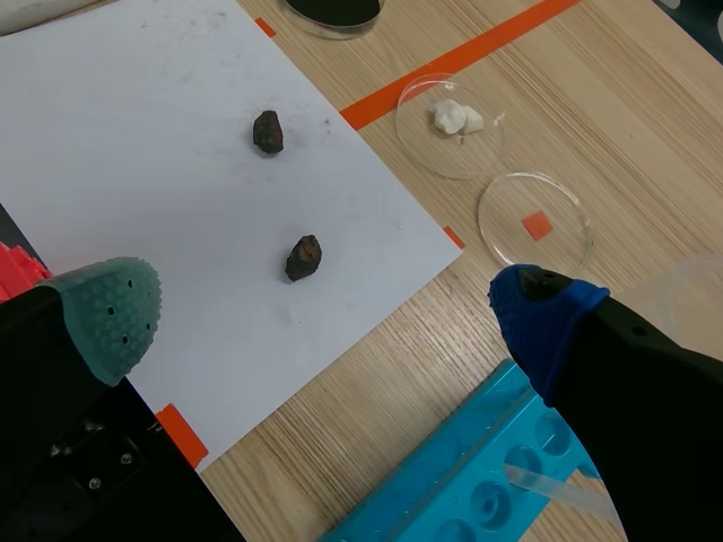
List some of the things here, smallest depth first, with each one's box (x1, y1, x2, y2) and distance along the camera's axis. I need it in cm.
red plastic object: [0, 243, 52, 303]; 21.6 cm
red plastic object: [156, 403, 209, 469]; 23.4 cm
dark brown rock: [286, 235, 322, 281]; 26.3 cm
dark brown rock: [253, 111, 284, 155]; 29.1 cm
white paper sheet: [0, 0, 459, 469]; 29.3 cm
white chunk: [430, 99, 467, 136]; 33.3 cm
red plastic object: [523, 211, 552, 242]; 33.4 cm
clear petri dish: [479, 173, 594, 277]; 33.4 cm
clear petri dish: [395, 73, 505, 180]; 33.7 cm
white chunk: [462, 105, 485, 134]; 34.1 cm
clear petri dish: [279, 0, 385, 41]; 35.0 cm

